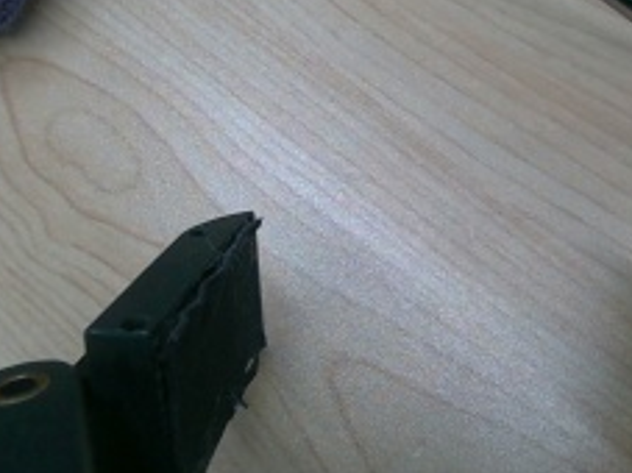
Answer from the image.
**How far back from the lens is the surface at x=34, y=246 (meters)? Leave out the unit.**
0.126

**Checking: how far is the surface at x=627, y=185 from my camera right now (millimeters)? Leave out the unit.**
113

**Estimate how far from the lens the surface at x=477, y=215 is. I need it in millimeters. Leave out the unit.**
115

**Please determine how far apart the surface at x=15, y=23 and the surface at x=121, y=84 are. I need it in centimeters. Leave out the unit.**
3.2

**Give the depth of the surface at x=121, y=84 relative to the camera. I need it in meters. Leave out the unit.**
0.137

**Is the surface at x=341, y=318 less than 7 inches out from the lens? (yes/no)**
Yes.

